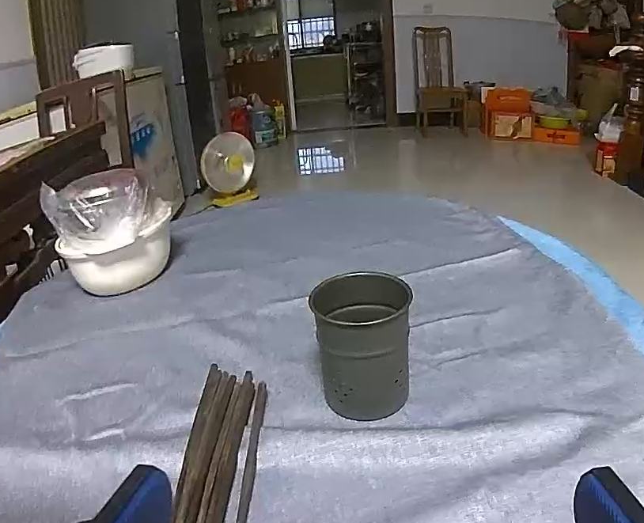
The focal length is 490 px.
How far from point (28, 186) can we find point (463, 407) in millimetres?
815

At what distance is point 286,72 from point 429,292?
14.701 feet

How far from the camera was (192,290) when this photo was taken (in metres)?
0.643

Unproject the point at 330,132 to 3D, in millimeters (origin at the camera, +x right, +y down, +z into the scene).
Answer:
(66, -1279, 4715)

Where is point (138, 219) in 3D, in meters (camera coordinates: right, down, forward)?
(-0.253, -0.063, 0.641)

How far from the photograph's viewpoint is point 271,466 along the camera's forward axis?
0.359 metres

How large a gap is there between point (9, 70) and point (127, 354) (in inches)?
91.38

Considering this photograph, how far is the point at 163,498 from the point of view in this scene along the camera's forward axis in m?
0.101

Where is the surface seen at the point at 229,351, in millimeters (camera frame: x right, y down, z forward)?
(-99, 95, 509)

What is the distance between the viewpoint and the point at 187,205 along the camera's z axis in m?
3.005

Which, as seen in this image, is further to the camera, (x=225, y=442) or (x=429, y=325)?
(x=429, y=325)

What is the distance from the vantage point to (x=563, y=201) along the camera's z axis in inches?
103.88

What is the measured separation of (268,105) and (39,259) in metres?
4.051

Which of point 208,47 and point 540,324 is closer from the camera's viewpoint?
point 540,324

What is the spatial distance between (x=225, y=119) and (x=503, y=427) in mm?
4006

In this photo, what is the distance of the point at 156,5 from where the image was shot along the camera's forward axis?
8.707ft

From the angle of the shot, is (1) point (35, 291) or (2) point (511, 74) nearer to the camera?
(1) point (35, 291)

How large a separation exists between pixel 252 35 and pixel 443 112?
2.047 m

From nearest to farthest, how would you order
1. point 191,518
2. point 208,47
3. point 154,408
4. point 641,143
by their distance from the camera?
1. point 191,518
2. point 154,408
3. point 641,143
4. point 208,47

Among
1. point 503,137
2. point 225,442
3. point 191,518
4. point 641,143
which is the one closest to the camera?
point 191,518

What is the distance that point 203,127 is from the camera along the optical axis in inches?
131.19

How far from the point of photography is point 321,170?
3.488 meters

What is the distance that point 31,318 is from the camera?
62.7cm
